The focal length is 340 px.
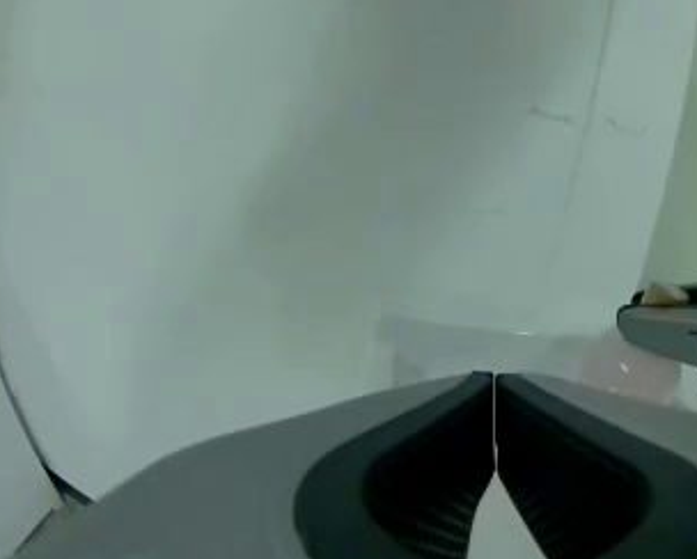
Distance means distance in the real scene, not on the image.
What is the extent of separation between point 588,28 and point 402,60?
6.67 inches

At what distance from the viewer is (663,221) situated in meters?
0.345

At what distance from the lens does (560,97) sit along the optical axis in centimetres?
22.4

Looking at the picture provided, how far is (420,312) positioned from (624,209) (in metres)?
0.219

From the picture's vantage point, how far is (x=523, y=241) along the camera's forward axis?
279mm

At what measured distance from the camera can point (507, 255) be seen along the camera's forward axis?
28.8 cm

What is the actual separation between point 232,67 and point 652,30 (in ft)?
1.310

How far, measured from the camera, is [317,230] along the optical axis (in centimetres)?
33.6

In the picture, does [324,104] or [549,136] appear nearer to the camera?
[549,136]

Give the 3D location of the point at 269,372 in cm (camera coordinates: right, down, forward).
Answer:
(-9.0, 10.3, 41.4)

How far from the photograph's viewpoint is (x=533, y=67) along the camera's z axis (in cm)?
22.3

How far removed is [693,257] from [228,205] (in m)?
0.627

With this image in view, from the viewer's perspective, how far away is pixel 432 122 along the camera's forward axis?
0.880 ft

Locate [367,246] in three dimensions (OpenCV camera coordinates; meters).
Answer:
(0.017, -0.030, 0.326)

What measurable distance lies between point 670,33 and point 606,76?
87 mm

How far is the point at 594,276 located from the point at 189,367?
1.559 ft

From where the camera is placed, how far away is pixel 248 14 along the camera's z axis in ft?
0.940

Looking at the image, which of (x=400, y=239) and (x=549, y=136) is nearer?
(x=549, y=136)

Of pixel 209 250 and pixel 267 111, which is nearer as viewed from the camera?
pixel 267 111

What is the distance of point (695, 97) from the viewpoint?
269 mm

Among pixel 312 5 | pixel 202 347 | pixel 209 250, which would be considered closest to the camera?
pixel 312 5

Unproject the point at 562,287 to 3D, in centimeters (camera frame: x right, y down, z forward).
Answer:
(19.5, 1.4, 28.2)

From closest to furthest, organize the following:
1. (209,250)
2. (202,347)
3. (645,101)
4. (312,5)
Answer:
1. (645,101)
2. (312,5)
3. (209,250)
4. (202,347)
